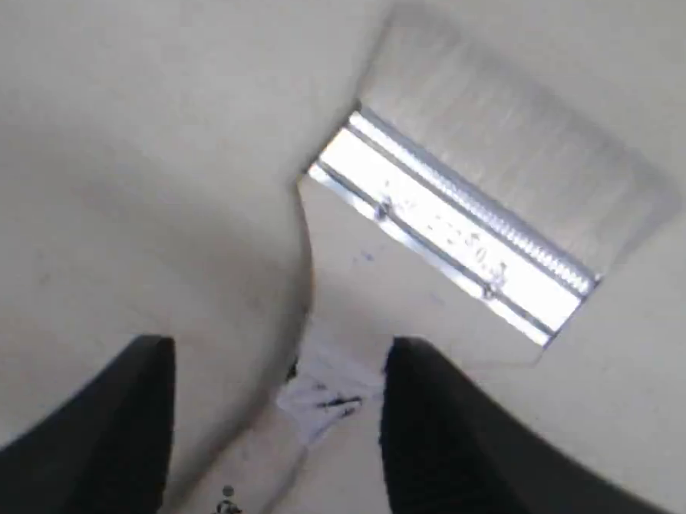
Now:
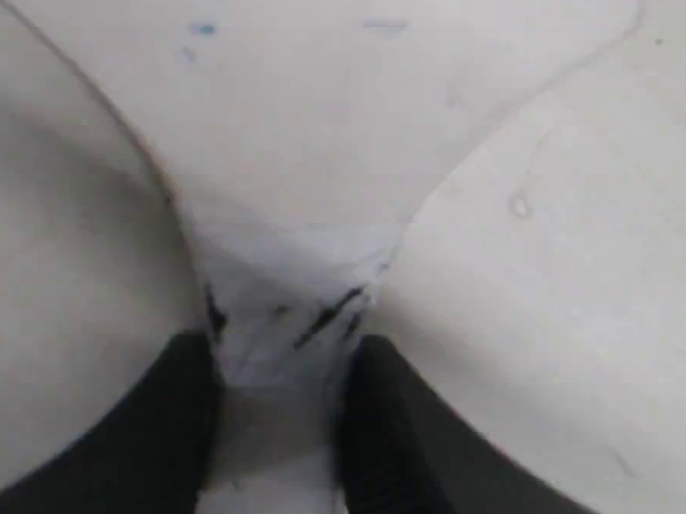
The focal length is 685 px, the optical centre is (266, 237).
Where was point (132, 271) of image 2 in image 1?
[251, 350]
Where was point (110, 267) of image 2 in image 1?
[240, 347]
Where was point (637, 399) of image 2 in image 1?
[559, 436]
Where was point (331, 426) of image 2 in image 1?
moved
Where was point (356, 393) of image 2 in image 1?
on the gripper
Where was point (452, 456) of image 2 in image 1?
on the gripper
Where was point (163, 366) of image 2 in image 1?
on the gripper
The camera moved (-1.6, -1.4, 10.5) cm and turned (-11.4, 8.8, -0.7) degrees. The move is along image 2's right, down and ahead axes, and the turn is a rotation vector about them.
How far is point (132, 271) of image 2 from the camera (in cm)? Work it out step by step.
Match in image 1: (251, 350)
Lens distortion: small
Without the rotation = (251, 350) rotated by (11.4, -8.8, 0.7) degrees = (145, 212)
Shift in y = 212 - 271 = -59 px
Pixels from centre = 212 - 237 = -25 px
Depth = (focal length * move down - pixels from centre * move ahead) / shift = (685 * (-1.4) - (-25) * 10.5) / (-59) = (-959 - (-262.5)) / (-59) = -696.5 / (-59) = 11.8 cm
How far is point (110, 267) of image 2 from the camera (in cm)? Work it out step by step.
Match in image 1: (240, 347)
Lens distortion: small
Without the rotation = (240, 347) rotated by (11.4, -8.8, 0.7) degrees = (133, 209)
Shift in y = 209 - 267 = -58 px
Pixels from centre = 209 - 237 = -28 px
Depth = (focal length * move down - pixels from centre * move ahead) / shift = (685 * (-1.4) - (-28) * 10.5) / (-58) = (-959 - (-294)) / (-58) = -665 / (-58) = 11.5 cm
